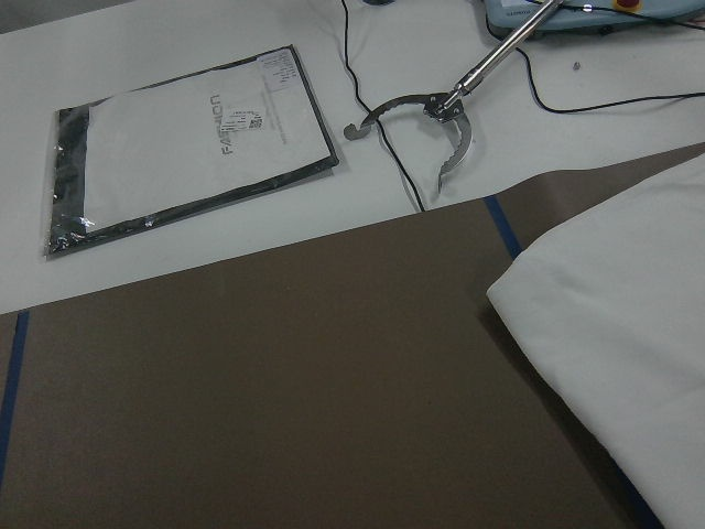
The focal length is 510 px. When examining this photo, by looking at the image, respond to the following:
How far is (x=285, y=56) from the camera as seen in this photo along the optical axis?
748 millimetres

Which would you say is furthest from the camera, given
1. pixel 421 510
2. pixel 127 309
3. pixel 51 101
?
pixel 51 101

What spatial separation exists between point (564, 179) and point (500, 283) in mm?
130

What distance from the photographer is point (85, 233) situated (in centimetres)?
60.8

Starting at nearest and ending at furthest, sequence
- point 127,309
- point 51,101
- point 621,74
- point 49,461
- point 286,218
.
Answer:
1. point 49,461
2. point 127,309
3. point 286,218
4. point 621,74
5. point 51,101

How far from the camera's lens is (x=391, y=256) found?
41.1 centimetres

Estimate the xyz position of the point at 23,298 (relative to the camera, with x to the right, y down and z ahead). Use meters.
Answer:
(-0.366, 0.034, 0.568)

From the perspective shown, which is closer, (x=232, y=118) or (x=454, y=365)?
(x=454, y=365)

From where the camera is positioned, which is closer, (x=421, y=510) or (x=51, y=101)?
(x=421, y=510)

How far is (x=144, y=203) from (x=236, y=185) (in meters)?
0.114

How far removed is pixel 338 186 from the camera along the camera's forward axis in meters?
0.599

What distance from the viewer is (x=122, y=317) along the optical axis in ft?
1.347

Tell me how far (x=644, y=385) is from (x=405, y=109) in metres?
0.447

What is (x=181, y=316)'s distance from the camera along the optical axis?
1.325ft

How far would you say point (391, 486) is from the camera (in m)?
0.318

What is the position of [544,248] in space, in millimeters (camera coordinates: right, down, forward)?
(140, -14, 374)

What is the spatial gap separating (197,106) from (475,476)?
1.979 ft

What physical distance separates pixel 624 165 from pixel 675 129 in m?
0.216

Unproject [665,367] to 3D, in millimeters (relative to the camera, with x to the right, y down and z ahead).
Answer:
(201, 64, 329)

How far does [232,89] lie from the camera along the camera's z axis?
0.721 m

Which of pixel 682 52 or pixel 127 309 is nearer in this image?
pixel 127 309

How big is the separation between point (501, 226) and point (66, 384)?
0.359 m

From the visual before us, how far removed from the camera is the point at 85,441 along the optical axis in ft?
1.174
